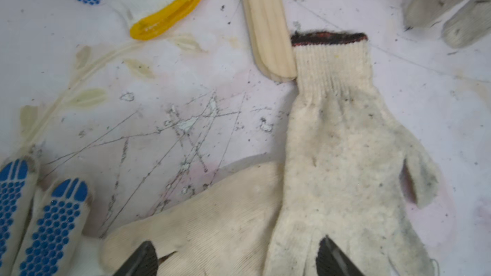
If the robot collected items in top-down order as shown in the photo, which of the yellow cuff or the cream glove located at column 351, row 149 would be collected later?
the cream glove

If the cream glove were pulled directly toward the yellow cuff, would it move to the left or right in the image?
left

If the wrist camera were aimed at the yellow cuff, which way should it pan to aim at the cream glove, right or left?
right

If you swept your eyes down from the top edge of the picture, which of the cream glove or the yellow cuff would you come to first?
the yellow cuff

